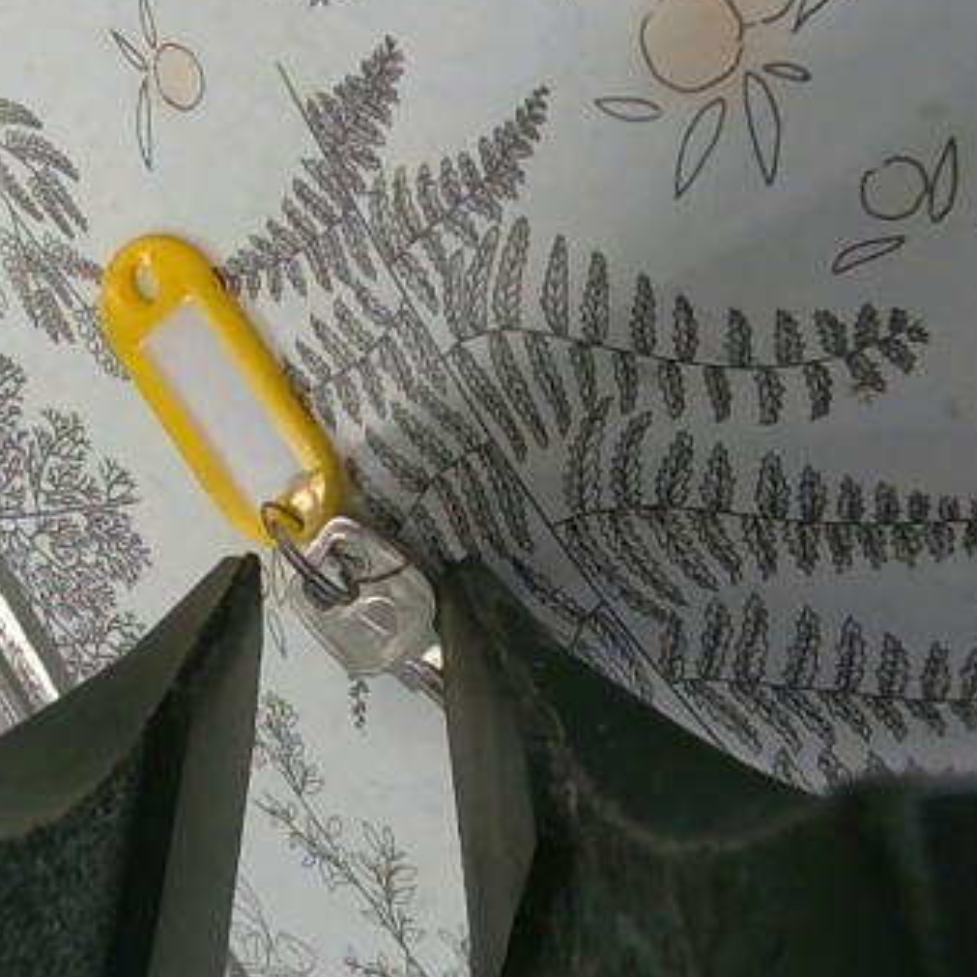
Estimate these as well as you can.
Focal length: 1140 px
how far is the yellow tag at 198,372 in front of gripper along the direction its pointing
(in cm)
2.8
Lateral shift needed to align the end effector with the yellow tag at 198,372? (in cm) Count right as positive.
-2.2
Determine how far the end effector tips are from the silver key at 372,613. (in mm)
13
